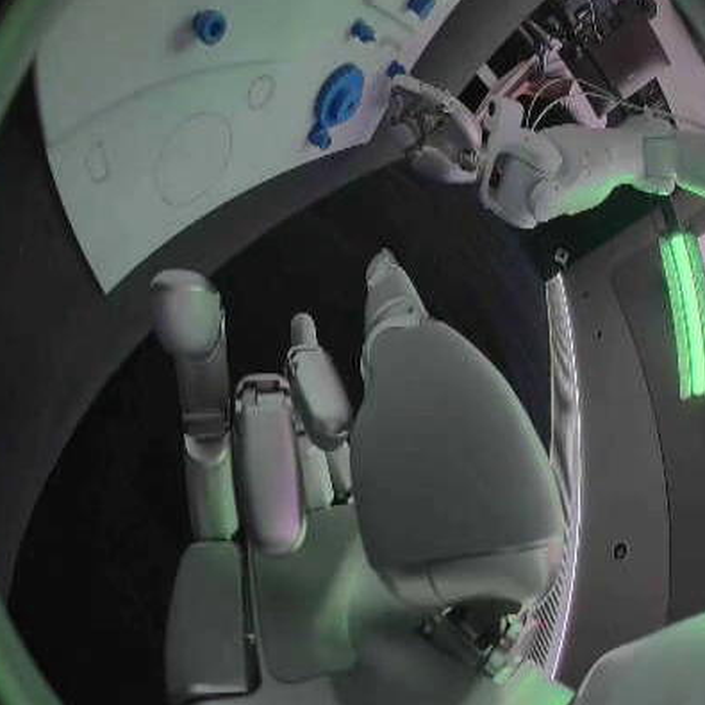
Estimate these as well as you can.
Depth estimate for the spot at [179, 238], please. I'd estimate 7.1 inches.
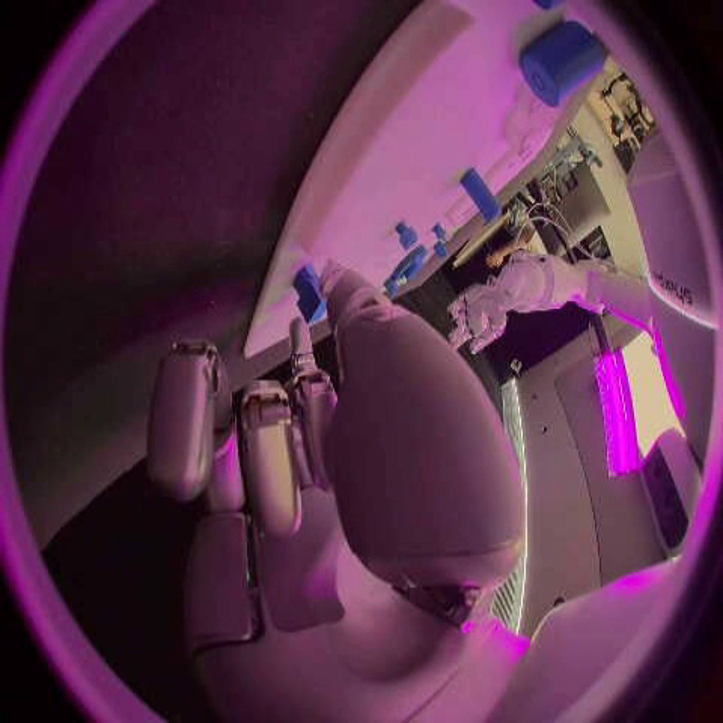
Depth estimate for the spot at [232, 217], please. I'd estimate 2.6 inches.
